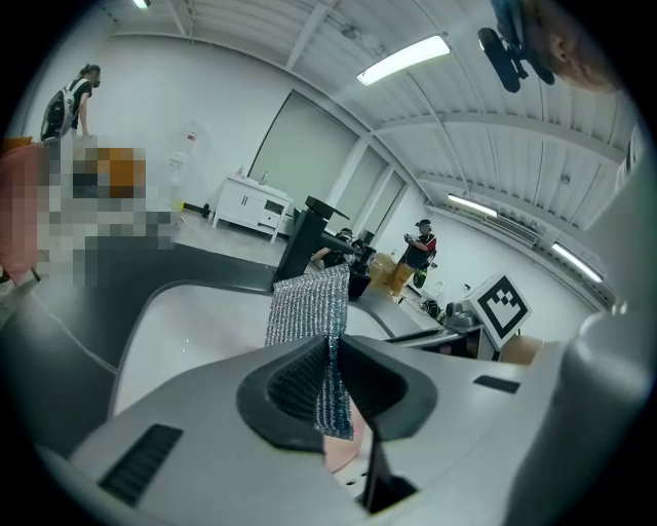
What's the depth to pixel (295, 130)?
7.1 ft

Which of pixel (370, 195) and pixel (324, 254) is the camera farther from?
pixel (370, 195)

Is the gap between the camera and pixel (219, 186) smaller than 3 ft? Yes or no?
no

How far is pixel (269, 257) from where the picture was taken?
6.4 ft

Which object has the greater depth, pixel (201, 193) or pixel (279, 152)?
pixel (279, 152)

